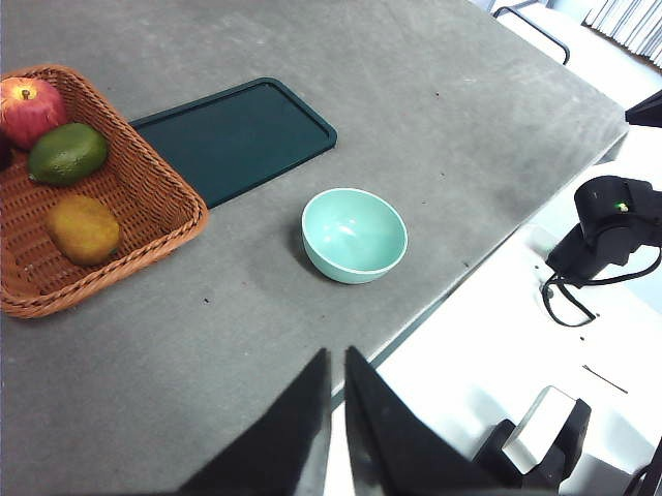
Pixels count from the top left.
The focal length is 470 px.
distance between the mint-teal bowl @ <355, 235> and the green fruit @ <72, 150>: 314 millimetres
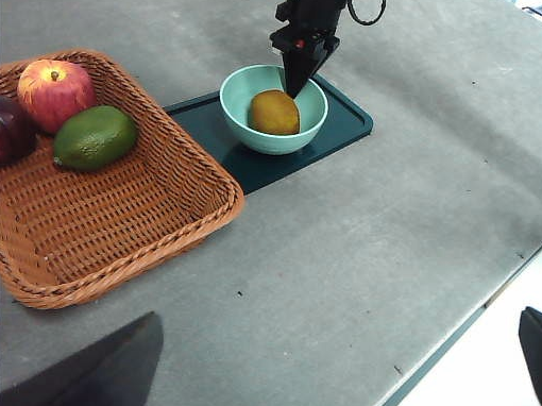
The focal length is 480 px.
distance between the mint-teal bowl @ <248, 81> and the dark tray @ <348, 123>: 146 millimetres
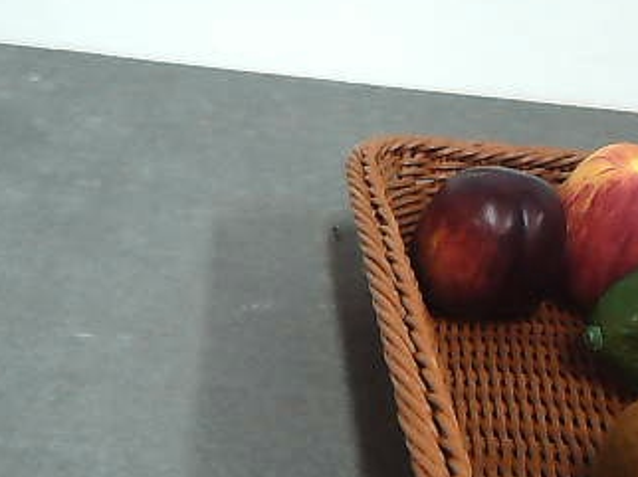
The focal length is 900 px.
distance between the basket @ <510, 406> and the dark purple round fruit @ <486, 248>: 66 millimetres
